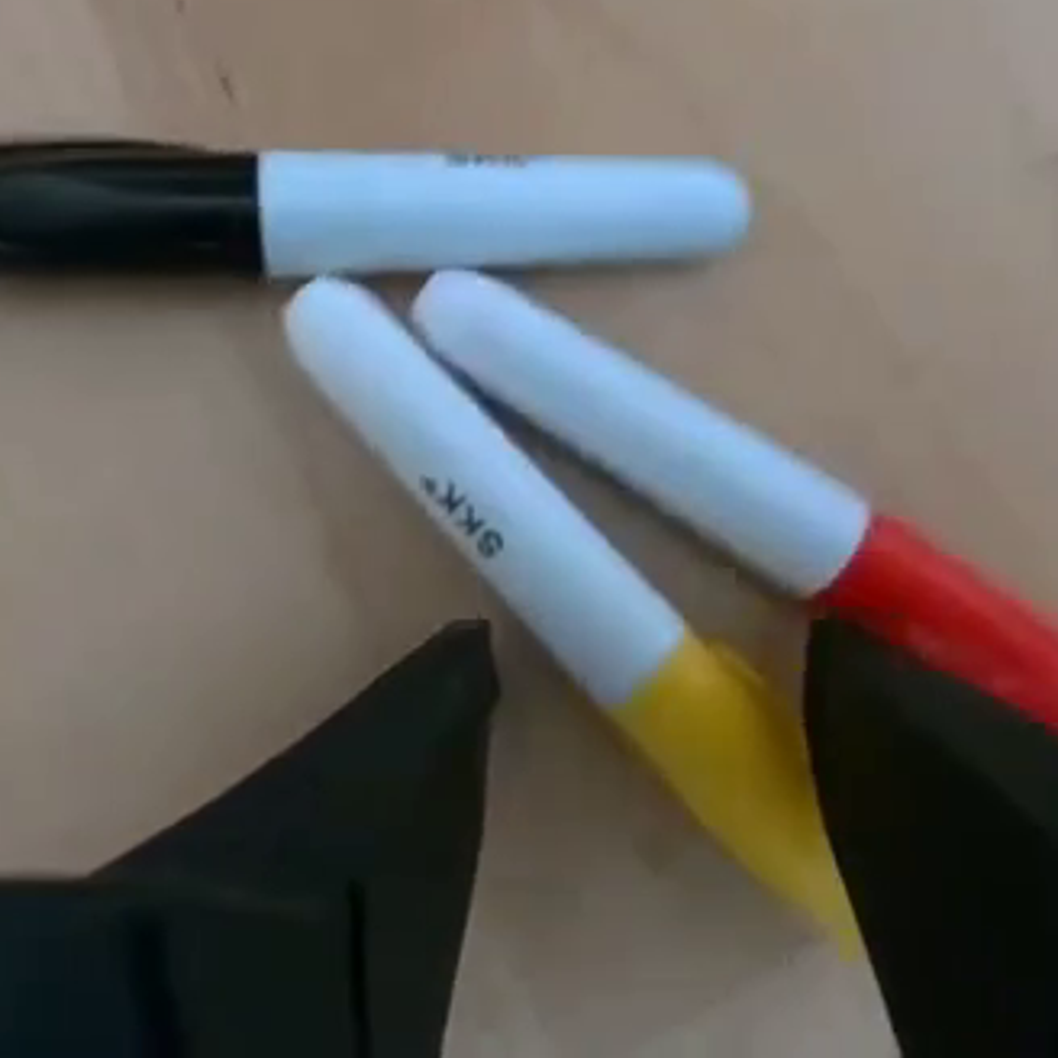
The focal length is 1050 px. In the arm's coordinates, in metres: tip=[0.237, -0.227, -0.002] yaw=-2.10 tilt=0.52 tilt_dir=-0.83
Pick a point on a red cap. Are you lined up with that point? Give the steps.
Red cap: at (969, 627)
Where the gripper would land: (635, 660)
Offset right in the image ≈ 0.032 m
Offset up in the image ≈ 0.004 m
Image right, in the arm's axes = (cos(yaw), sin(yaw)) = (cos(-2.10), sin(-2.10)) = (-0.505, -0.863)
Image up, in the arm's axes = (-sin(yaw), cos(yaw)) = (0.863, -0.505)
Move = offset right × image right + offset up × image up = 0.032 × (-0.505, -0.863) + 0.004 × (0.863, -0.505) = (-0.013, -0.030) m
Goal = tip + move = (0.237, -0.227) + (-0.013, -0.030) = (0.224, -0.257) m
Length of the move = √((-0.013)² + (-0.030)²) = 0.033 m
Lined up (within 0.02 m)? 0.033 ≥ 0.02, so no
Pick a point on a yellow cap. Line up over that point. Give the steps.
Yellow cap: at (737, 762)
Where the gripper would land: (635, 660)
Offset right in the image ≈ 0.008 m
Offset up in the image ≈ -0.009 m
Image right, in the arm's axes = (cos(yaw), sin(yaw)) = (cos(-2.10), sin(-2.10)) = (-0.505, -0.863)
Image up, in the arm's axes = (-sin(yaw), cos(yaw)) = (0.863, -0.505)
Move = offset right × image right + offset up × image up = 0.008 × (-0.505, -0.863) + (-0.009) × (0.863, -0.505) = (-0.012, -0.002) m
Goal = tip + move = (0.237, -0.227) + (-0.012, -0.002) = (0.225, -0.229) m
Length of the move = √((-0.012)² + (-0.002)²) = 0.012 m
Lined up already (within 0.02 m)? 0.012 < 0.02, so yes
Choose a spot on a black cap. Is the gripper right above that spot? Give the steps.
Black cap: at (62, 211)
Where the gripper would land: (635, 660)
Offset right in the image ≈ -0.057 m
Offset up in the image ≈ 0.042 m
Image right, in the arm's axes = (cos(yaw), sin(yaw)) = (cos(-2.10), sin(-2.10)) = (-0.505, -0.863)
Image up, in the arm's axes = (-sin(yaw), cos(yaw)) = (0.863, -0.505)
Move = offset right × image right + offset up × image up = -0.057 × (-0.505, -0.863) + 0.042 × (0.863, -0.505) = (0.065, 0.028) m
Goal = tip + move = (0.237, -0.227) + (0.065, 0.028) = (0.302, -0.199) m
Length of the move = √(0.065² + 0.028²) = 0.071 m
Lined up (within 0.02 m)? 0.071 ≥ 0.02, so no
